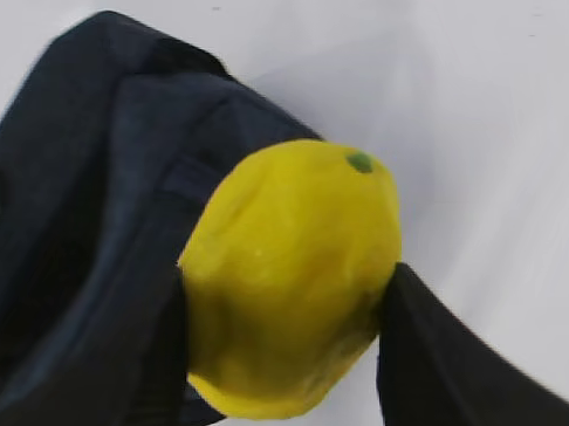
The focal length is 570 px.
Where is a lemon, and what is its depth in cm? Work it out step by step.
Position in the image: (295, 275)
Edges: (239, 418), (326, 142)
Size in the image = sqrt((326 - 239)^2 + (418 - 142)^2) = 289 px
Actual size ≈ 6.0 cm
Distance = focal length * actual size / size in the image = 570 * 6.0 / 289 = 11.8 cm
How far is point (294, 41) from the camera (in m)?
0.463
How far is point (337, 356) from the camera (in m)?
0.116
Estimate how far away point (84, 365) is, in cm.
8.3
